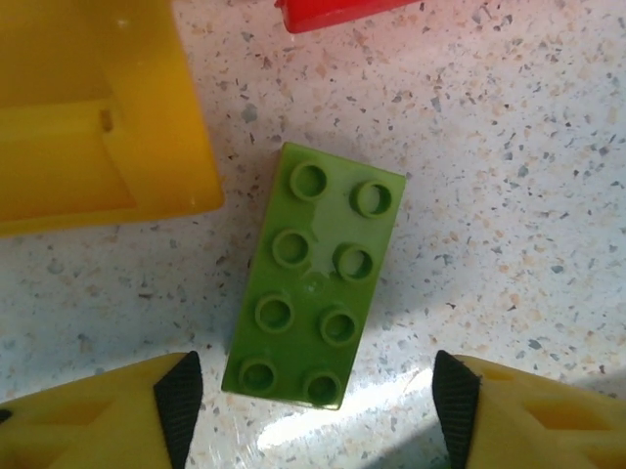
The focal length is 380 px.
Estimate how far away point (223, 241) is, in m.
0.108
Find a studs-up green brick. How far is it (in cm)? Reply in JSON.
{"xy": [334, 205], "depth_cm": 9.1}
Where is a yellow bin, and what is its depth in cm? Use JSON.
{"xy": [105, 142], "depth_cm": 6.1}
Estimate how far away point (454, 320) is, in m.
0.122
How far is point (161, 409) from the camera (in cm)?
7.1
